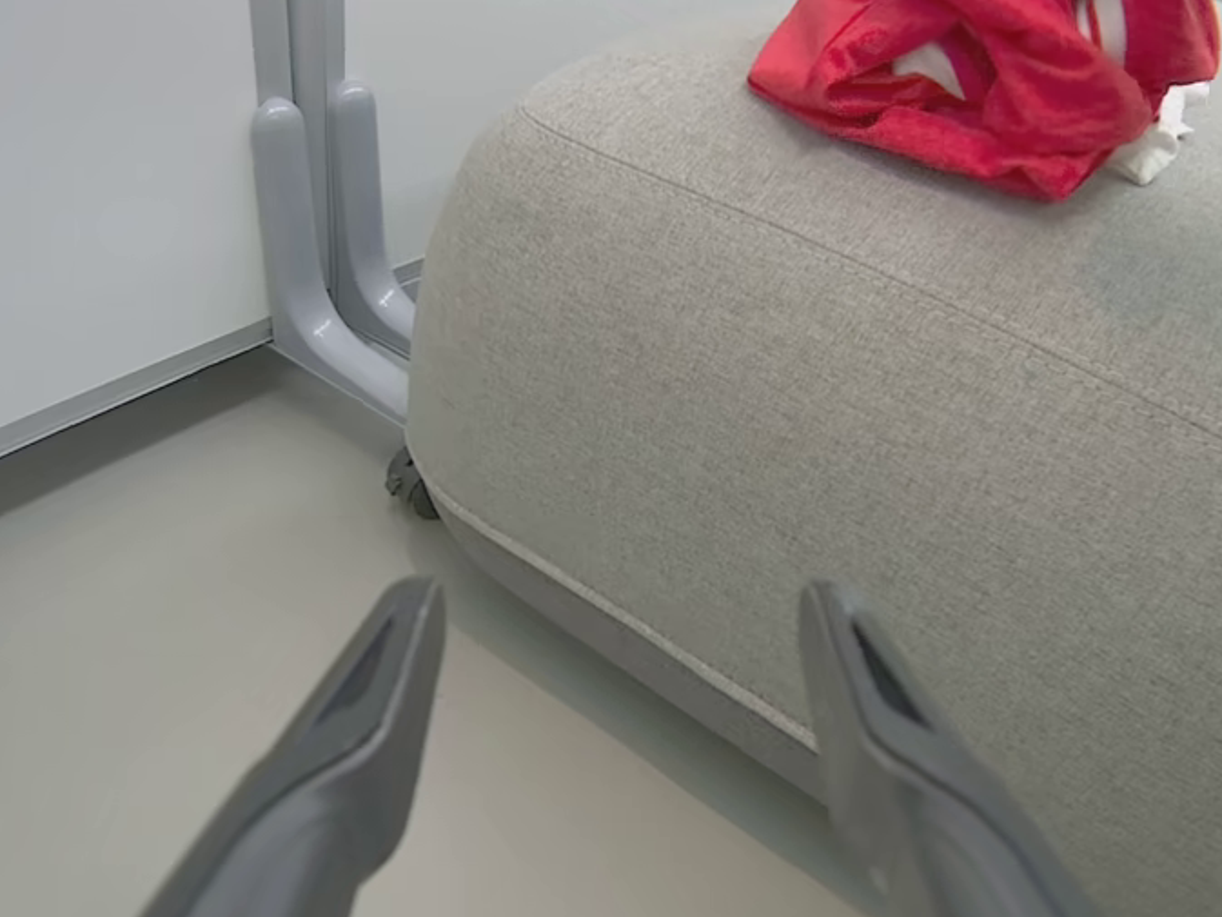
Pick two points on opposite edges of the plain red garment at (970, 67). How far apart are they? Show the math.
Actual size ≈ 18.0 cm
Edges: (754, 67), (1215, 67)
Size in pixels = 1215 - 754 = 461 px
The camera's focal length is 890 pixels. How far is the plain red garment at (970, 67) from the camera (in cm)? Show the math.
Distance from the camera = focal length · actual size / size in pixels = 890 · 18.0 / 461 = 34.8 cm
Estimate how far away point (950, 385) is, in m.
0.333
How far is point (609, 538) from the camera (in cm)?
44.9
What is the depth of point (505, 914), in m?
0.468
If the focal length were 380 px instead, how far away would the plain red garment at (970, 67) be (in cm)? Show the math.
Distance from the camera = focal length · actual size / size in pixels = 380 · 18.0 / 461 = 14.8 cm
